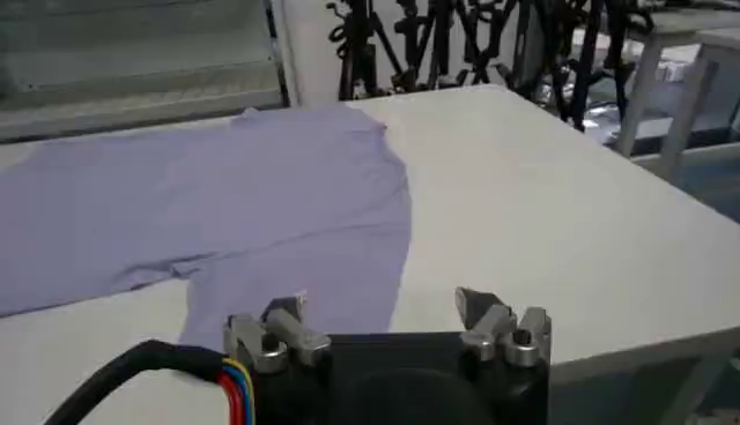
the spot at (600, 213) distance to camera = 14.8 inches
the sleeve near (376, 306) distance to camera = 11.6 inches
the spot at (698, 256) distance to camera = 12.3 inches
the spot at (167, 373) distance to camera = 10.2 inches
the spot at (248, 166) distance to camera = 20.4 inches
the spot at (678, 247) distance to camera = 12.8 inches
